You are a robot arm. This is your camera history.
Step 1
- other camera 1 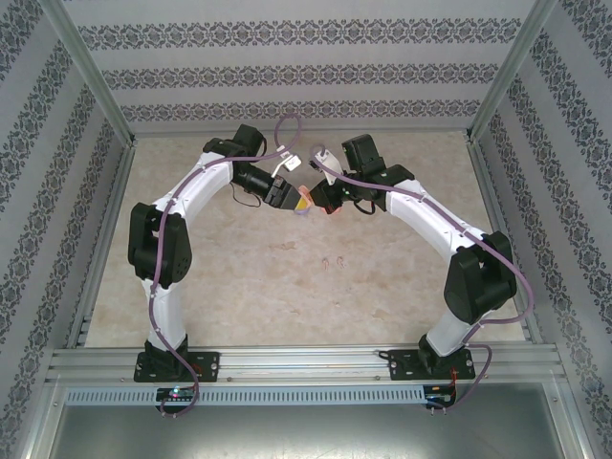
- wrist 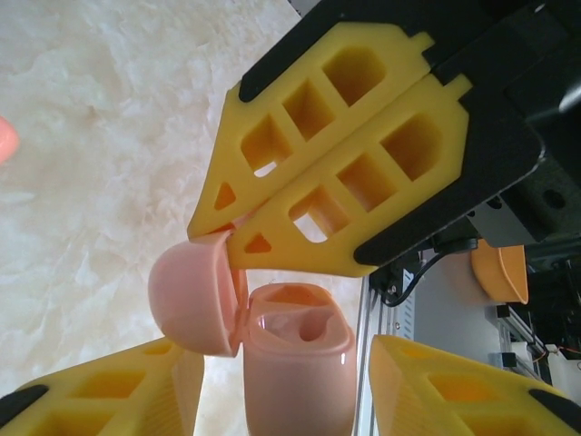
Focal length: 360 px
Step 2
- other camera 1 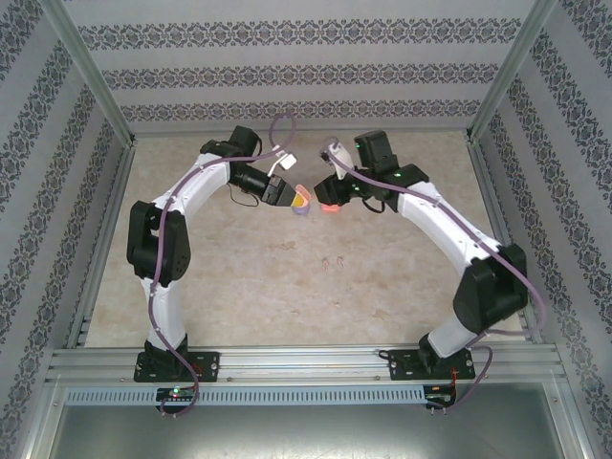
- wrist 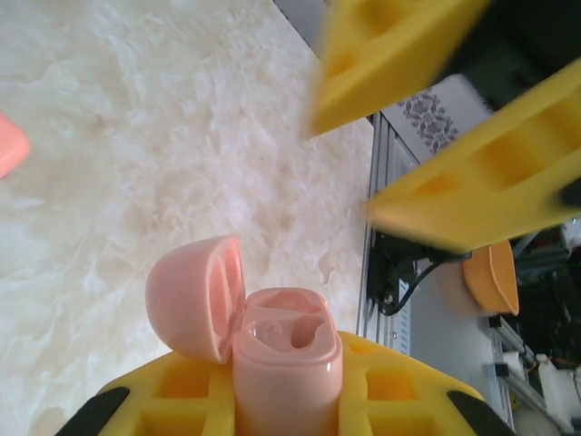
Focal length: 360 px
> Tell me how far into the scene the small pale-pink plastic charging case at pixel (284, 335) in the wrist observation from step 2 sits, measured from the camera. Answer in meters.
0.071 metres
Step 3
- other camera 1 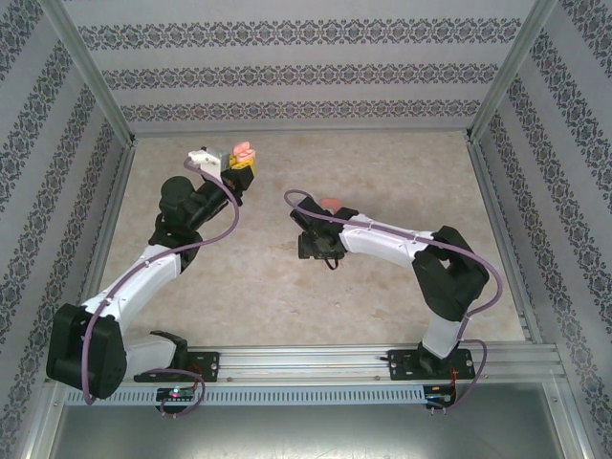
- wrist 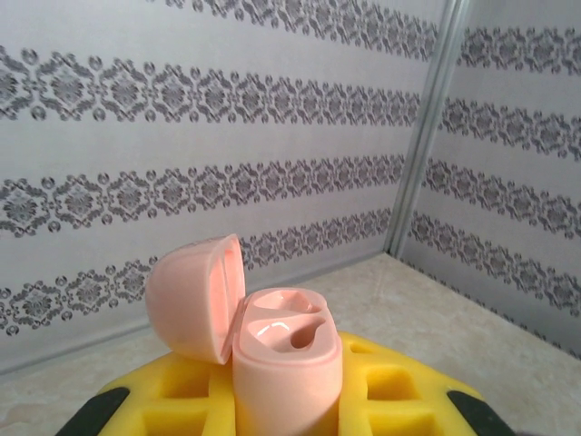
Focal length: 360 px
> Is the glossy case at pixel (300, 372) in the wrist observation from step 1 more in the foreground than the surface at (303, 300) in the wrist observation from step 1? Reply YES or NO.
YES
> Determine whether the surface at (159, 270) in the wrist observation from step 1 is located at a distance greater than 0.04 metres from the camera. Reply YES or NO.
YES
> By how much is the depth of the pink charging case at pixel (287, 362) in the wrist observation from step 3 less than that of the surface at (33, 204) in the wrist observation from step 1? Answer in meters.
0.173 metres
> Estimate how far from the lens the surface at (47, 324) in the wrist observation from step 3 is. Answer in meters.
0.469 metres
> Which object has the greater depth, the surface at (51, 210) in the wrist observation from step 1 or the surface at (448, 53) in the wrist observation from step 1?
the surface at (51, 210) in the wrist observation from step 1
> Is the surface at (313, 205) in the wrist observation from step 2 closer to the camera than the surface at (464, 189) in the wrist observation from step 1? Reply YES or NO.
NO
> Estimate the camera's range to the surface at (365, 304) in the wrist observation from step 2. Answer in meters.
0.476 metres
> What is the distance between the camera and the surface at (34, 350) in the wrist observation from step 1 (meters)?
0.210 metres
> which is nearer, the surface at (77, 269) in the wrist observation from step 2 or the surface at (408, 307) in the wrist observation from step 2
the surface at (77, 269) in the wrist observation from step 2
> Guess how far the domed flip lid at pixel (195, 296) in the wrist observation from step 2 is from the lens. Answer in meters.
0.061 metres
